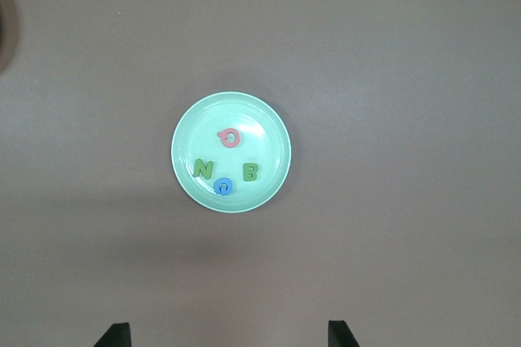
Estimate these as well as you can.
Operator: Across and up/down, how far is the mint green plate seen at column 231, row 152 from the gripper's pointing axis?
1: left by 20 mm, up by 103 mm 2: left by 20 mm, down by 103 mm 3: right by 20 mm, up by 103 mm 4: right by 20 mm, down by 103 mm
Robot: 1
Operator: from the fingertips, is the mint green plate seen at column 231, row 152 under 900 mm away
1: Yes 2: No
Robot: 1
